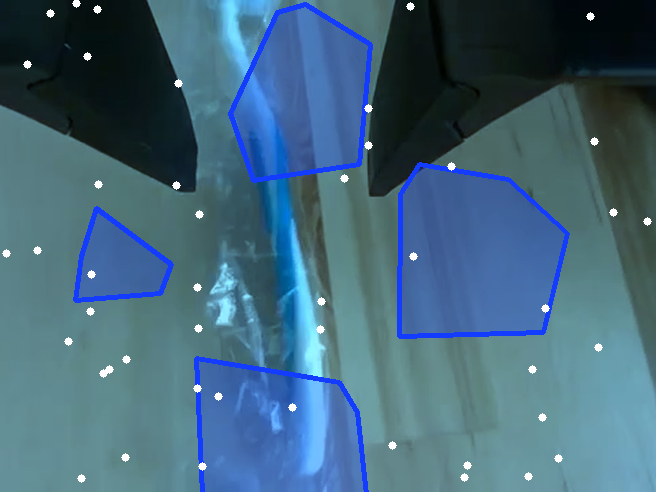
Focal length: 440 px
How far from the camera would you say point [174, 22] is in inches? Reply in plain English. It's 5.5 inches away.
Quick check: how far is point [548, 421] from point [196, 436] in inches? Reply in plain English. Looks like 4.0 inches.
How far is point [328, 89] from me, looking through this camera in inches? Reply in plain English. 5.5 inches from the camera.
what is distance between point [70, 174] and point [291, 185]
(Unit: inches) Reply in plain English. About 2.6 inches, straight-line.
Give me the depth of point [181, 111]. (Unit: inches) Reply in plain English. It's about 3.7 inches away.
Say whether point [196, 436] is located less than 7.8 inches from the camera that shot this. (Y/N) Y
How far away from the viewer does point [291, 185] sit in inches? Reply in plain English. Maybe 5.3 inches.
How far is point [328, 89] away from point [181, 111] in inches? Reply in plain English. Estimated: 2.4 inches.
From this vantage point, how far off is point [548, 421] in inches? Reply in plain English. About 5.1 inches.
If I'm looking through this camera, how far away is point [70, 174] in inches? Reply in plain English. About 5.1 inches from the camera.
